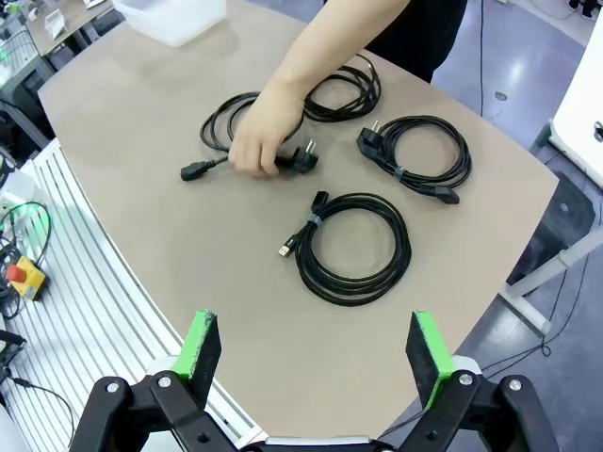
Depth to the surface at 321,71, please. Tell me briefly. Roughly 43.9 cm.
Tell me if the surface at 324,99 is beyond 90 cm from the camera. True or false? false
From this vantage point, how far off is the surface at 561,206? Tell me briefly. 92.0 cm.
